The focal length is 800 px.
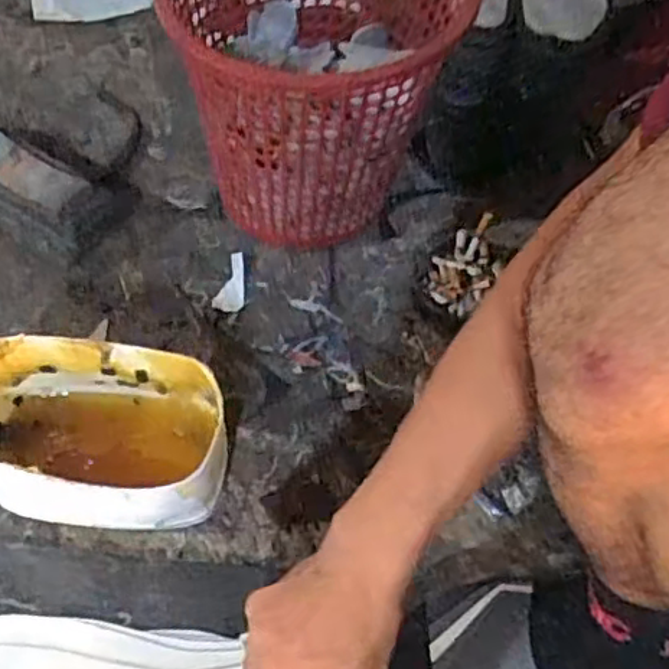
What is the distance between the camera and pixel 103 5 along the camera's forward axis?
102.4 cm

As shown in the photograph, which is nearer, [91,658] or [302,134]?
[91,658]

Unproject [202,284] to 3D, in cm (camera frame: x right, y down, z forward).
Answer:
(-13.4, -5.0, 79.6)

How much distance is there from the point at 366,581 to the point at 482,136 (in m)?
0.544

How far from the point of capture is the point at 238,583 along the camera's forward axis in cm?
61.6

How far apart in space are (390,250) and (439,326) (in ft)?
0.364

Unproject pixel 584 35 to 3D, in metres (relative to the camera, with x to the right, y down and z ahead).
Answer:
(0.233, -0.284, 0.822)

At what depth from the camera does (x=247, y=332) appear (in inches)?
29.61

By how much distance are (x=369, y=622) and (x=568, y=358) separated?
280 millimetres

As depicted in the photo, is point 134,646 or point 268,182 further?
point 268,182

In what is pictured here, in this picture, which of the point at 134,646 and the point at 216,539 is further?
the point at 216,539

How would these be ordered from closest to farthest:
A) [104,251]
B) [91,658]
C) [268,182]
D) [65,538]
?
[91,658], [65,538], [268,182], [104,251]

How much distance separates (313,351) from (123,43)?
53.0 cm

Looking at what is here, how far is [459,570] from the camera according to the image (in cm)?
62.7

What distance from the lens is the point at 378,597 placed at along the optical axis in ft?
1.516

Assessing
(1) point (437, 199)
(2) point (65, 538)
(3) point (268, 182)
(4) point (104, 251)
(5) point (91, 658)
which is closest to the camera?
(5) point (91, 658)

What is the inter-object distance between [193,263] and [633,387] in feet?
2.099

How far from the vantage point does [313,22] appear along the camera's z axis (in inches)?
30.72

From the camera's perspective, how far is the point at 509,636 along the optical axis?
1.797 feet

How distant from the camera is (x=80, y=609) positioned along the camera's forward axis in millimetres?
582

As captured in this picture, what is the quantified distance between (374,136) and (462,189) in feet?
0.740

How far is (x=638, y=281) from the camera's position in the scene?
21.3 centimetres

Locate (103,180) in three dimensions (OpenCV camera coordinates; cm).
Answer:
(-24.7, -16.3, 83.0)
